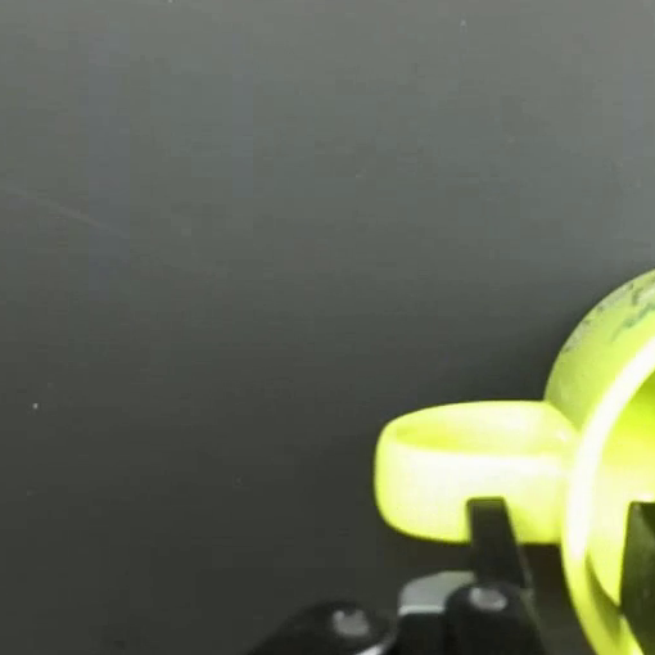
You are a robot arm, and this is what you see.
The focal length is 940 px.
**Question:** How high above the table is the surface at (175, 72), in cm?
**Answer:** 0.0 cm.

